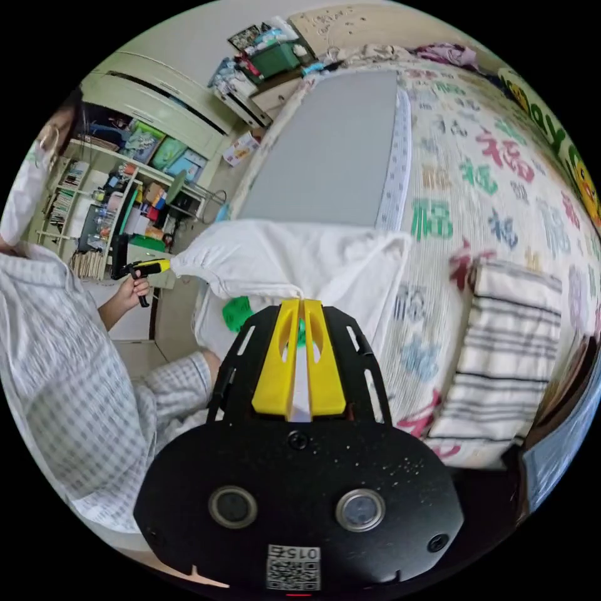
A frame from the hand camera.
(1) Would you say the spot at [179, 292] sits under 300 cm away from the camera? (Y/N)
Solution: Y
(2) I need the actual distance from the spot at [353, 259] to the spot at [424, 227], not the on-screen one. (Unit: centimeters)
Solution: approx. 19.1 cm
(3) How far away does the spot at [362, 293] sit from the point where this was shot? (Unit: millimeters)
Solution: approx. 372 mm
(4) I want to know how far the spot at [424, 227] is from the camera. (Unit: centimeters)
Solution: approx. 32.7 cm
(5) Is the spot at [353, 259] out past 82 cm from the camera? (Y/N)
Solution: N
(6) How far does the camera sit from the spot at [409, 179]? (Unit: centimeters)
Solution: approx. 33.9 cm
